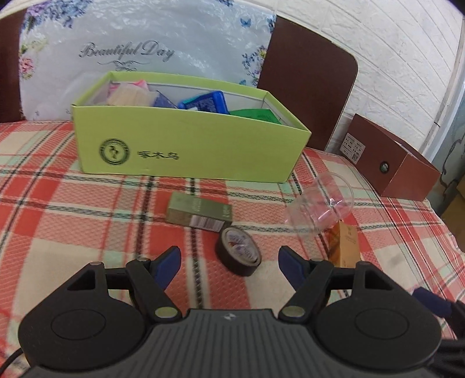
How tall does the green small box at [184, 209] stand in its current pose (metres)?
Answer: 0.022
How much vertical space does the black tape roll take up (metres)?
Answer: 0.018
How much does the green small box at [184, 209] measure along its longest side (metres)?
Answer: 0.061
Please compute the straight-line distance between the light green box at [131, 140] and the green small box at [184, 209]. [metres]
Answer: 0.095
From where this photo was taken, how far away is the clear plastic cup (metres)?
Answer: 0.309
